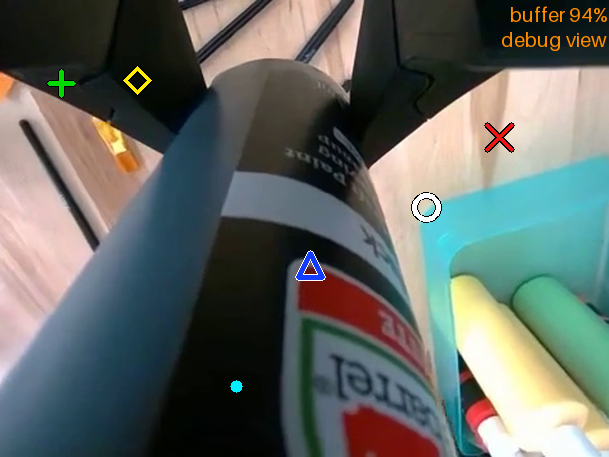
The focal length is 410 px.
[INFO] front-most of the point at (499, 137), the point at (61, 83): the point at (61, 83)
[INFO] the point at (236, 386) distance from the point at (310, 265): 0.6 inches
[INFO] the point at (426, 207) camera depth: 12.7 inches
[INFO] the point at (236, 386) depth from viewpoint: 1.3 inches
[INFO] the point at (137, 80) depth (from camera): 2.7 inches
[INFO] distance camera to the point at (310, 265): 1.8 inches
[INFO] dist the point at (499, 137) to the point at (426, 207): 2.9 inches
